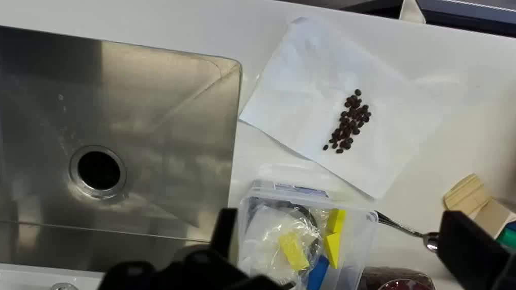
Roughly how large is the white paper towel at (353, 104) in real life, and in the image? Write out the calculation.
Real size ≈ 27.4 cm
Edges: (271, 56), (419, 143)
Size in the image = √((419 − 271)² + (143 − 56)²) = 172 px
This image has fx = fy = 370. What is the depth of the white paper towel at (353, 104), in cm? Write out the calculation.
Depth = focal length × real size ÷ size in the image = 370 × 27.4 ÷ 172 = 58.9 cm
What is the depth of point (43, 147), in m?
0.588
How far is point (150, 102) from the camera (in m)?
0.565
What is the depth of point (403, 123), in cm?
59.0
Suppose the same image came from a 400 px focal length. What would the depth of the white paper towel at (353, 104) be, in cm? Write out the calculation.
Depth = focal length × real size ÷ size in the image = 400 × 27.4 ÷ 172 = 63.7 cm
